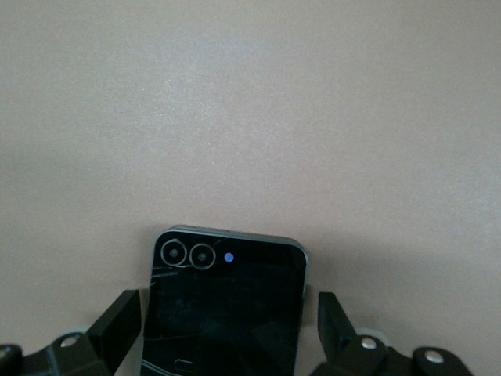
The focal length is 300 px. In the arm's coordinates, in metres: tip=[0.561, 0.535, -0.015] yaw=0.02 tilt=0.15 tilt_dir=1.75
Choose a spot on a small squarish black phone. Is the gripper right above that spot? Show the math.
Small squarish black phone: at (236, 270)
Going straight down, the gripper lands at: (232, 299)
Gap right in the image ≈ 0.003 m
Gap up in the image ≈ 0.022 m
Image right, in the arm's axes = (cos(yaw), sin(yaw)) = (cos(0.02), sin(0.02)) = (1.000, 0.020)
Image up, in the arm's axes = (-sin(yaw), cos(yaw)) = (-0.020, 1.000)
Move = gap right × image right + gap up × image up = 0.003 × (1.000, 0.020) + 0.022 × (-0.020, 1.000) = (0.003, 0.022) m
Target = tip + move = (0.561, 0.535) + (0.003, 0.022) = (0.564, 0.557) m
Distance to move = √(0.003² + 0.022²) = 0.022 m
Lined up (within 0.02 m)? 0.022 ≥ 0.02, so no
